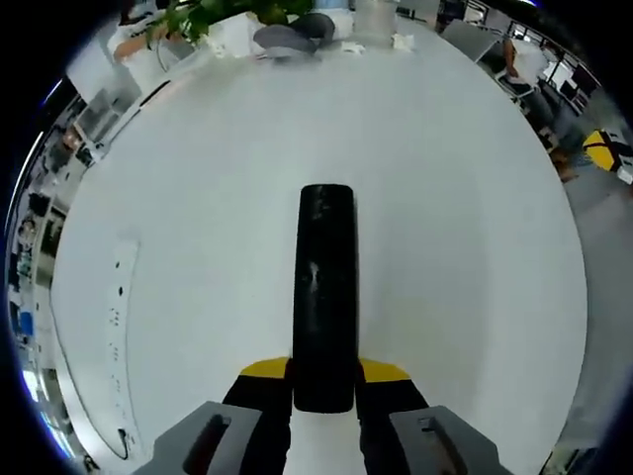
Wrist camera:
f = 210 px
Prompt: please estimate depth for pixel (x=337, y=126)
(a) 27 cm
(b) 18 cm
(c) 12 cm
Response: b

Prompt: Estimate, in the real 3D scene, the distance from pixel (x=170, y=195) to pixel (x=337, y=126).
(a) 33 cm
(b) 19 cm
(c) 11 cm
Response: b

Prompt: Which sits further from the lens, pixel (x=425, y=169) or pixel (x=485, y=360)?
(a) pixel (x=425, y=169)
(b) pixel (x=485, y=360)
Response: a

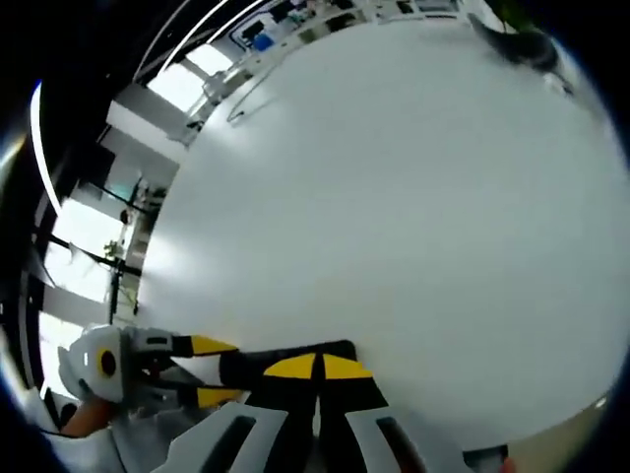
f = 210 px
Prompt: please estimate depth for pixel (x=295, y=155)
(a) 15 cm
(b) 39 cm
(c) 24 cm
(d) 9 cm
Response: c

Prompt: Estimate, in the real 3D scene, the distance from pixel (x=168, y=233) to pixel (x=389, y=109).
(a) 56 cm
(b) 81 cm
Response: a

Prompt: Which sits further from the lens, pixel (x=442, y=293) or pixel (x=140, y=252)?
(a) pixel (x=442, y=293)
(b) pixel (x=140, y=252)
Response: b

